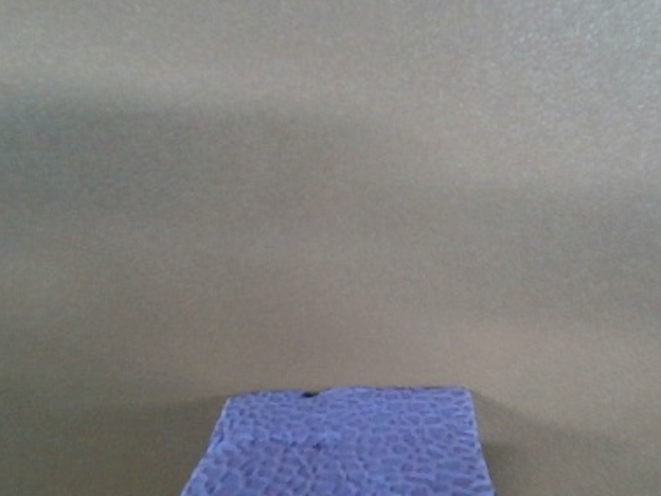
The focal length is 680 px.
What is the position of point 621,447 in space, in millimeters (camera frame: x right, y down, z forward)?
(72, 49, 161)

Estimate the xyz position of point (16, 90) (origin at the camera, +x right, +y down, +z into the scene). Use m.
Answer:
(-0.068, -0.034, 0.155)

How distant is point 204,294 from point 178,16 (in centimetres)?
6.2

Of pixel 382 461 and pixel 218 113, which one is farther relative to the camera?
pixel 218 113

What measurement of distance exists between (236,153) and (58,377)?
7.1cm

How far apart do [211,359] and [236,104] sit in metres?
0.060

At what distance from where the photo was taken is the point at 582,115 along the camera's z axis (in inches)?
5.67

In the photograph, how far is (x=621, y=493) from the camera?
16.3cm

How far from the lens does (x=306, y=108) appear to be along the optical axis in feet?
0.491

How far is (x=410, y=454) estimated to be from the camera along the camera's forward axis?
12.9cm

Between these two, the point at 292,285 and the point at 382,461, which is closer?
the point at 382,461

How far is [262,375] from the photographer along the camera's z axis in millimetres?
165

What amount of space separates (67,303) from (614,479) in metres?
0.140

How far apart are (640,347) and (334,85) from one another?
0.306 feet

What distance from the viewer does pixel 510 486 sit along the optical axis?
166 millimetres

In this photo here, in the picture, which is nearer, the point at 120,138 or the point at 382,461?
the point at 382,461

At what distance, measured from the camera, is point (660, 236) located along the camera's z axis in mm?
148

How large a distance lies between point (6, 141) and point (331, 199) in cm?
7.4

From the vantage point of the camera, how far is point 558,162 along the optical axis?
147 millimetres

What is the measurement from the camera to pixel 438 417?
146mm

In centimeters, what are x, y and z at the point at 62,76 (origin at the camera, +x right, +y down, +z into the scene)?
(-5.8, -3.7, 15.4)
